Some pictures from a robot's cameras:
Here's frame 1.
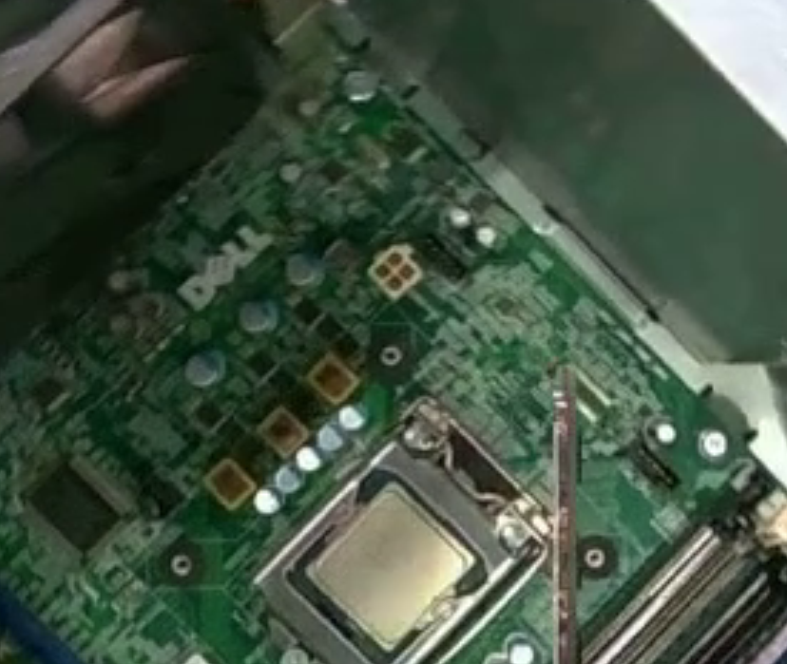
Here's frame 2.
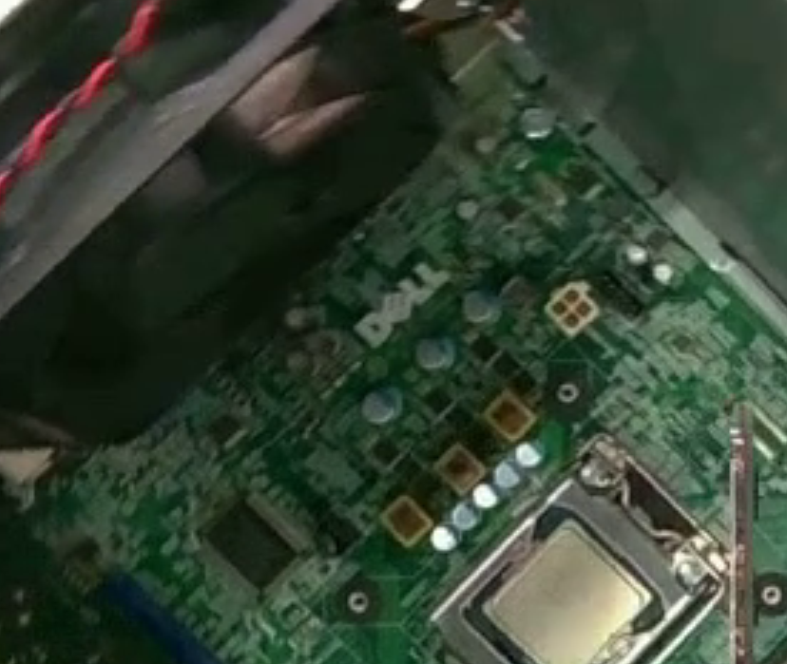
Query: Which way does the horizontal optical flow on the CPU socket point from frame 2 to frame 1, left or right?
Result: Left.
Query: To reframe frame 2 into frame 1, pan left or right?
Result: Right.
